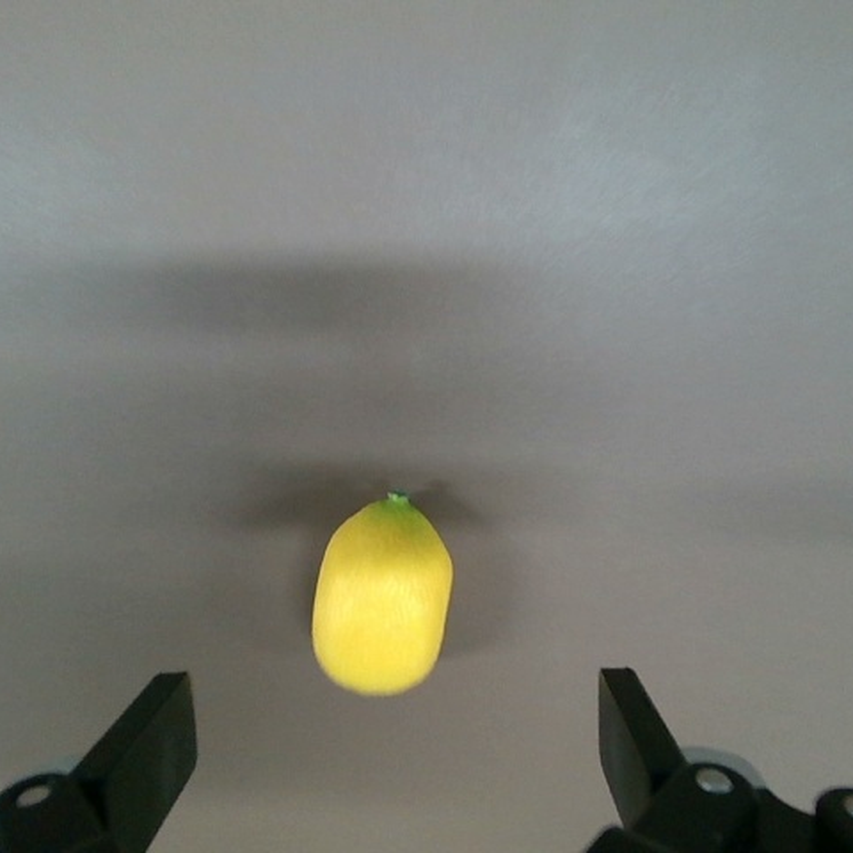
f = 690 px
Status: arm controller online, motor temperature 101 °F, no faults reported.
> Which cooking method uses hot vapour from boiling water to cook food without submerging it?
Steaming
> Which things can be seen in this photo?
A lemon, two black gripper fingers, a grey surface
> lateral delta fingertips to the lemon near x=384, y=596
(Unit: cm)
Left by 1.1 cm.
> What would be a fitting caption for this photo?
A robot gripper hovers over a lone piece of fruit on a plain grey surface.
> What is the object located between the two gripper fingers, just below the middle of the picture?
It looks like a yellow lemon with a greenish tip.
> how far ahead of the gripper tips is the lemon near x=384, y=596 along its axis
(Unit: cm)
10.7 cm.
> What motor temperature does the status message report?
The reported motor temperature is 101 °F.
